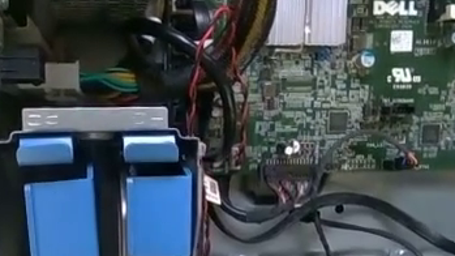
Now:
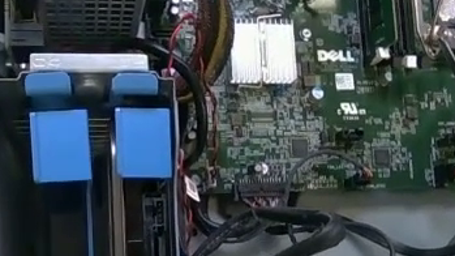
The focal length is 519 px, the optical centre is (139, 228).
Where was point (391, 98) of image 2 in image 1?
[454, 62]
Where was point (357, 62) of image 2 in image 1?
[421, 15]
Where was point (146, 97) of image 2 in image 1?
[164, 164]
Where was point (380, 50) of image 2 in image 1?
[451, 7]
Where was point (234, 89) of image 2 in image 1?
[269, 53]
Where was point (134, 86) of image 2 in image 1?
[150, 155]
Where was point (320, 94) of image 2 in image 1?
[370, 61]
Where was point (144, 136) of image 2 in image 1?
[159, 210]
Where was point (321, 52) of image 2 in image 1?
[378, 4]
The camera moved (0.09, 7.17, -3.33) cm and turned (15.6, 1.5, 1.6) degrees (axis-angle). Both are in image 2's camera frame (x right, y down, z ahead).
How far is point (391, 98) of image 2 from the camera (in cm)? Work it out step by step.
Same point in image 1: (454, 62)
Lens distortion: small
Corrected for the turn = (454, 62) rotated by (-15.6, -1.5, -1.6) degrees = (419, 202)
Disparity in y = 202 - 98 = 104 px
Pixels from centre = 202 - 228 = -26 px
Depth = (focal length * move down - pixels from centre * move ahead) / disparity = (519 * 7.17 - (-26) * (-3.33)) / 104 = (3721.23 - 86.58) / 104 = 3634.65 / 104 = 34.9 cm
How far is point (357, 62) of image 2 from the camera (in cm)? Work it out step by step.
Same point in image 1: (421, 15)
Lens distortion: small
Corrected for the turn = (421, 15) rotated by (-15.6, -1.5, -1.6) degrees = (381, 162)
Disparity in y = 162 - 62 = 100 px
Pixels from centre = 162 - 228 = -66 px
Depth = (focal length * move down - pixels from centre * move ahead) / disparity = (519 * 7.17 - (-66) * (-3.33)) / 100 = (3721.23 - 219.78) / 100 = 3501.45 / 100 = 35.0 cm
